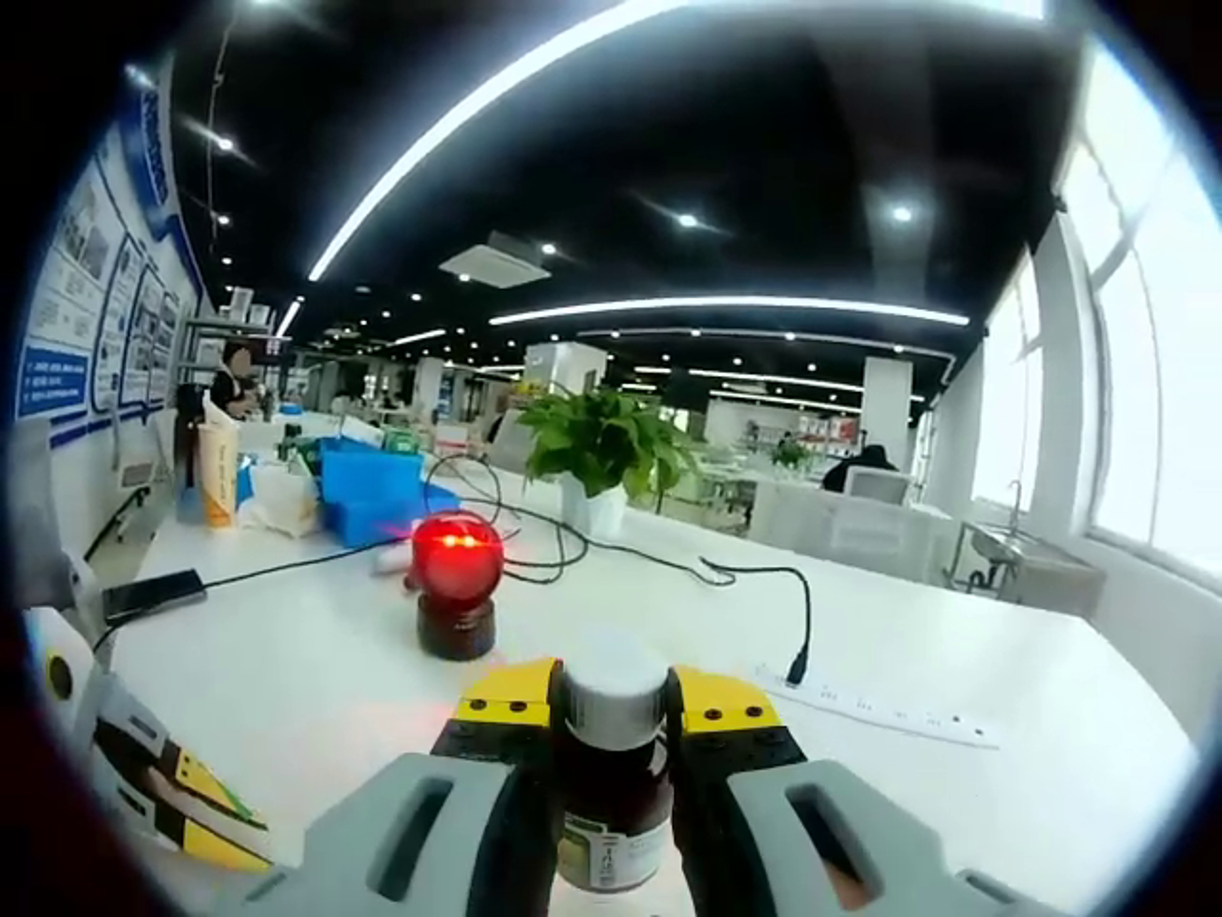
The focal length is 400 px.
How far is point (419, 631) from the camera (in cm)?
33.7
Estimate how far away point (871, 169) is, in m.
1.608
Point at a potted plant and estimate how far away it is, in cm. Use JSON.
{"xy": [600, 440], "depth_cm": 75.5}
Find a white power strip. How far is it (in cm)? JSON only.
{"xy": [821, 696], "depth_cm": 33.7}
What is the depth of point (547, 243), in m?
3.477
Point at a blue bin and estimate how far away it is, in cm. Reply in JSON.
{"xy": [363, 524], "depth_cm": 51.0}
